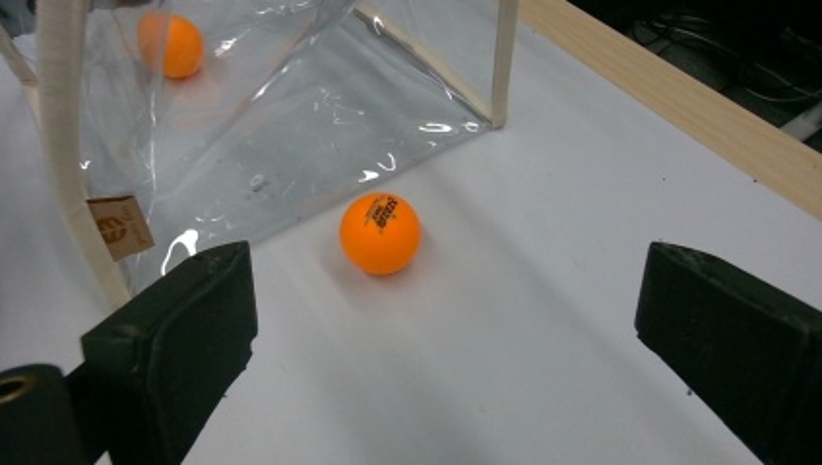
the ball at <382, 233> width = 1.5 inches
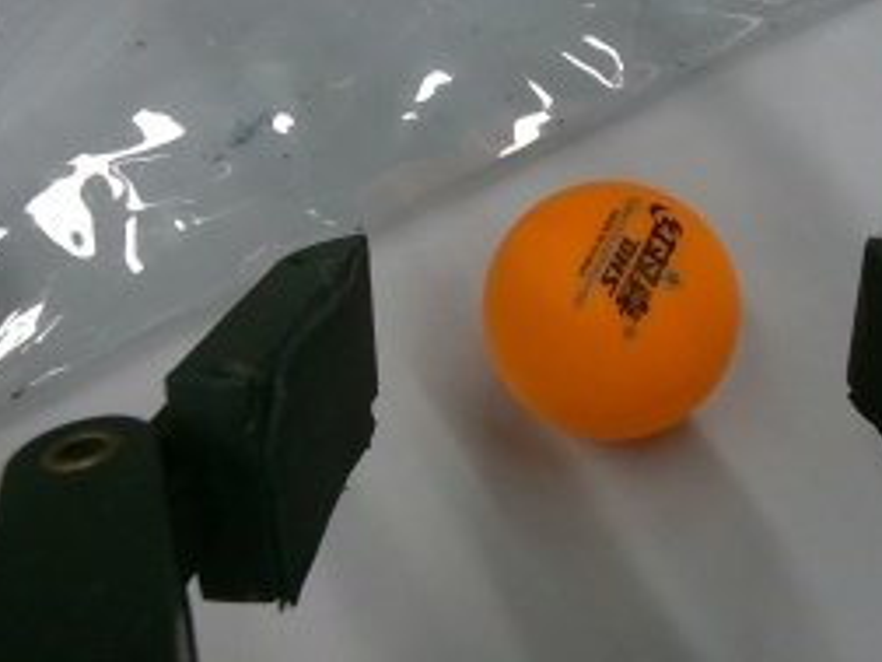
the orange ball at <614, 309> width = 1.5 inches
